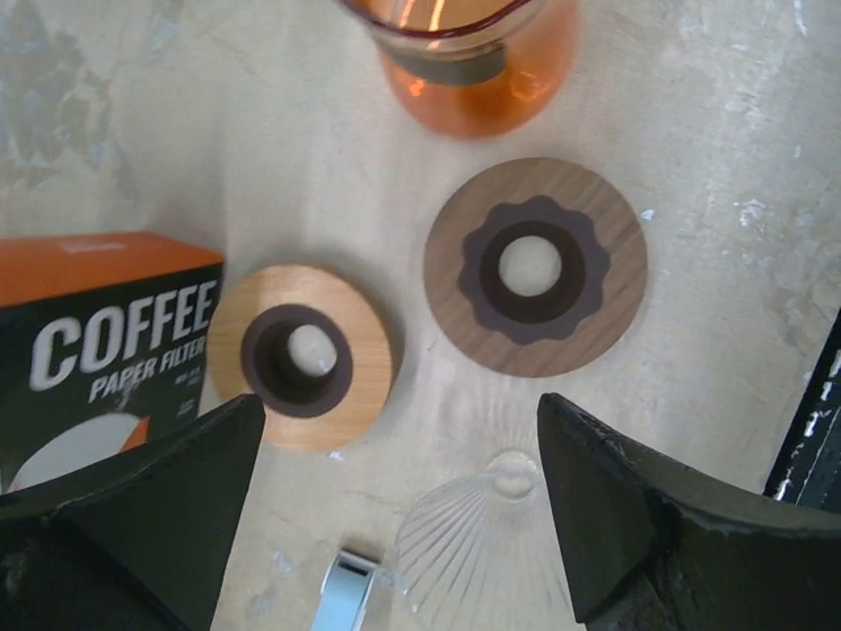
Input: Am I, at my fingertips, closer than 19 cm to the box at column 107, row 314?
a: No
b: Yes
Output: b: Yes
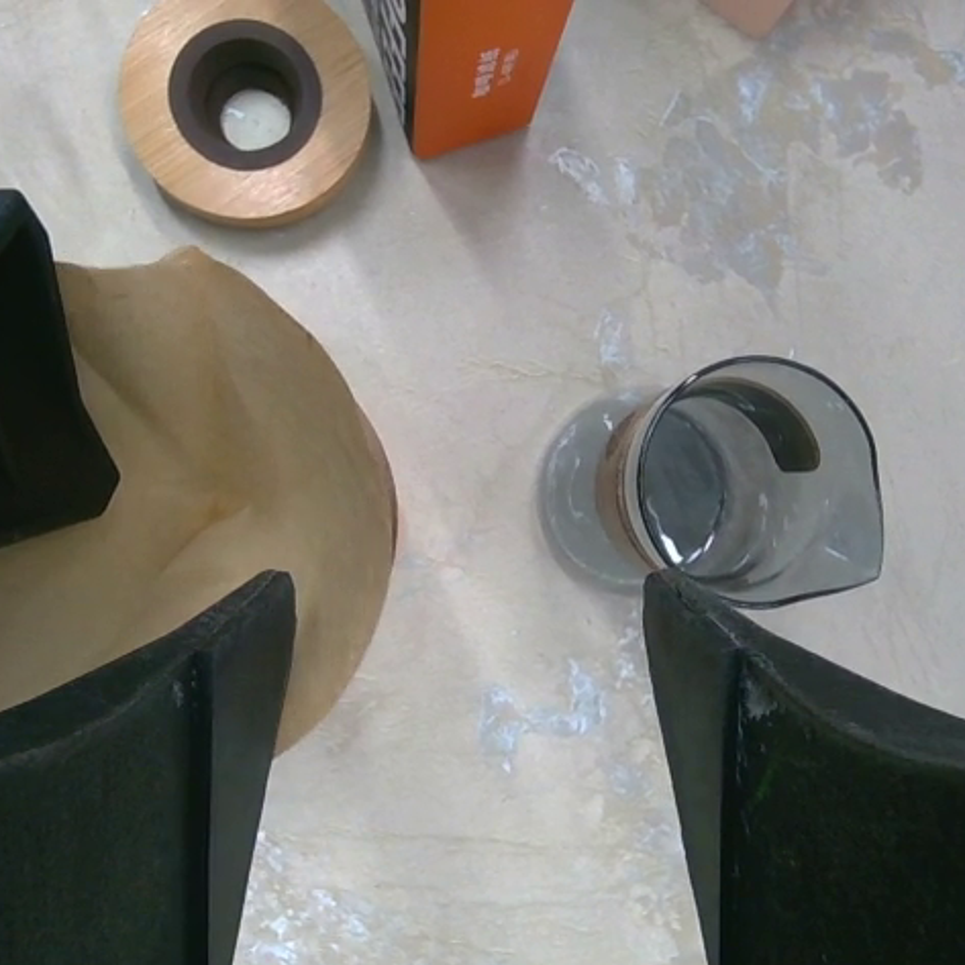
Input: Am I, at my fingertips, closer than 50 cm to the orange coffee filter box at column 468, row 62?
a: No
b: Yes
Output: b: Yes
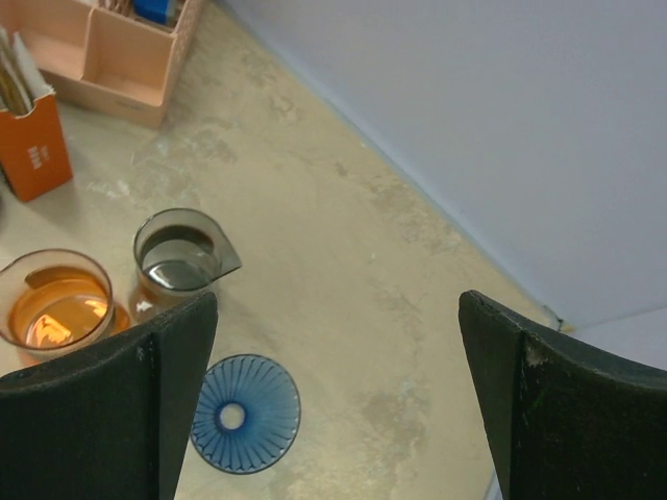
Input: Am I, at my fingertips, closer than 20 cm to the box at column 33, row 151?
a: Yes
b: No
Output: b: No
